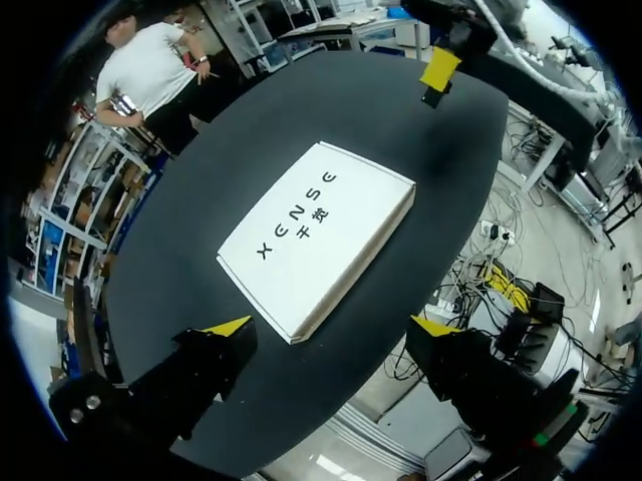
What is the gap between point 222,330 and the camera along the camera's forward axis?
0.281 feet

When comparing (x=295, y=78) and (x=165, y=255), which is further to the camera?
(x=295, y=78)

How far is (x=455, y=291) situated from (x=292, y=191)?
0.866 metres

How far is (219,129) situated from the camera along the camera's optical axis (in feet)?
1.486

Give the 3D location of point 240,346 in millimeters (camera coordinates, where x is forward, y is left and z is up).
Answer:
(91, 45, -49)

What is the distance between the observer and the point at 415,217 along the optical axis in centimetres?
23.6

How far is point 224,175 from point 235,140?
10.9cm

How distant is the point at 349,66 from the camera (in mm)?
424

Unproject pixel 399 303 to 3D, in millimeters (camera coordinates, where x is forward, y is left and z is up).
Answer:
(208, -72, -58)

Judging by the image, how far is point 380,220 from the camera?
0.643ft

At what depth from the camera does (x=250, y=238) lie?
0.744ft

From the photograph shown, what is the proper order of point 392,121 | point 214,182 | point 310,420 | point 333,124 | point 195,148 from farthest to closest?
point 195,148 > point 214,182 > point 333,124 > point 392,121 > point 310,420

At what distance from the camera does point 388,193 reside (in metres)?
0.205

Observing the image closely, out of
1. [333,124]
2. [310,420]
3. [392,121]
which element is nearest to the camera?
[310,420]

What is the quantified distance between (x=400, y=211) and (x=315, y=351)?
6.87 inches

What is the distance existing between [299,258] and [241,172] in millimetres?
245

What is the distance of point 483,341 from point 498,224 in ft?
3.831

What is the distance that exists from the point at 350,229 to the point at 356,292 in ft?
0.228

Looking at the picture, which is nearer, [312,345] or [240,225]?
[312,345]

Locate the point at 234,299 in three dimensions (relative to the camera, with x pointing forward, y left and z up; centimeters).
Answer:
(25.9, 13.0, -6.9)

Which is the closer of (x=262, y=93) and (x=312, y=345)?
(x=312, y=345)

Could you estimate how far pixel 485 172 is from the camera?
0.756 ft

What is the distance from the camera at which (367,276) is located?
0.745ft
